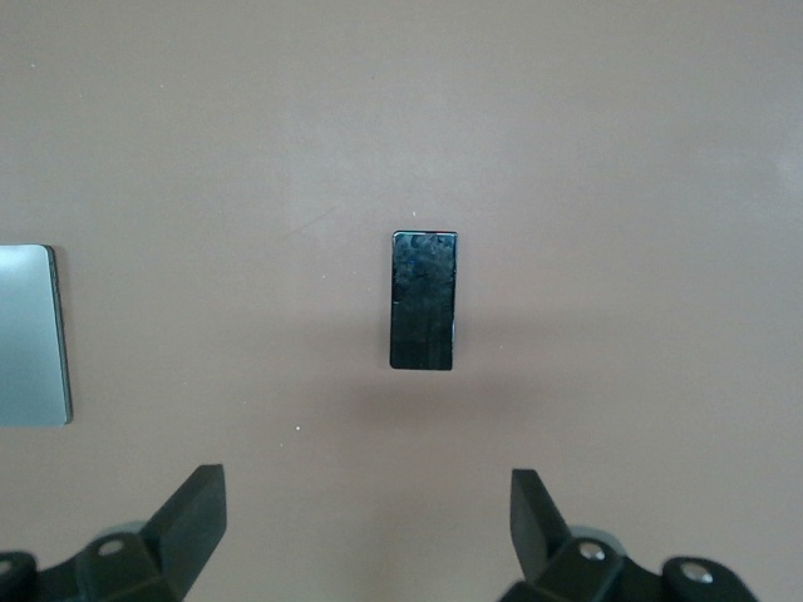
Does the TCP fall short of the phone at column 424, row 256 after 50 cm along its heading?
Nope
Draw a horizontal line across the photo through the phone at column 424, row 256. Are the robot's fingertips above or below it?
Below
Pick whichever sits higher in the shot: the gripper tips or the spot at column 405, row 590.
The gripper tips
